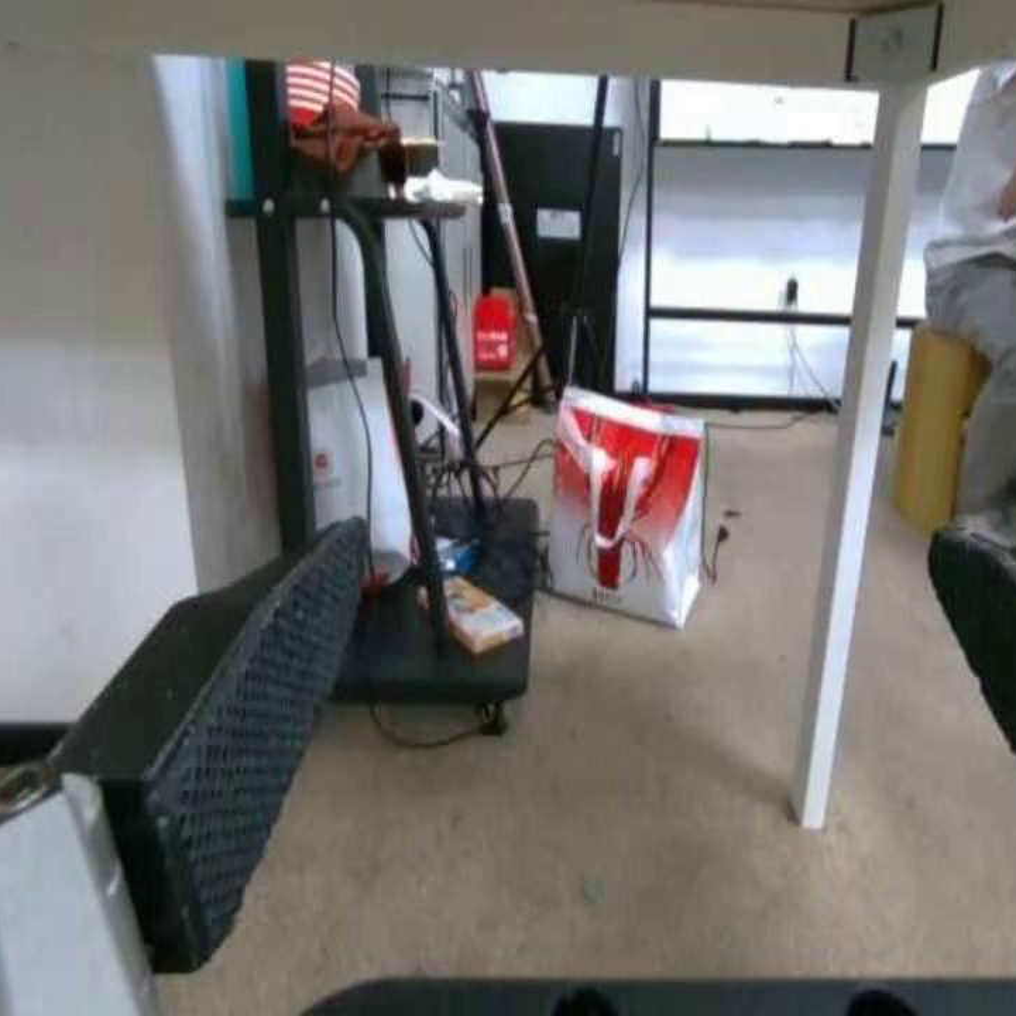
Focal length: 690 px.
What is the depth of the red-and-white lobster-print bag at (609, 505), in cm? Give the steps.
Physical span ≈ 28.8 cm
Edges: (553, 502), (701, 512)
Span in pixels = √((701 − 553)² + (512 − 502)²) = 148 px
Distance from the camera = focal length × physical span ÷ span in pixels = 690 × 28.8 ÷ 148 = 134.3 cm
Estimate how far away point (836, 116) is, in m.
2.413
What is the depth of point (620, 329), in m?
2.830
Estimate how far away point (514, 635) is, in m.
1.081
